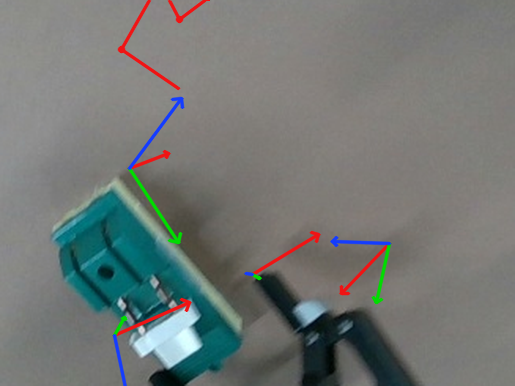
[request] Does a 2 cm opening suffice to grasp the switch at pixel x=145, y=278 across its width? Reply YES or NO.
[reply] NO
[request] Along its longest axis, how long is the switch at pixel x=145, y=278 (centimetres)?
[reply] about 12.0 cm
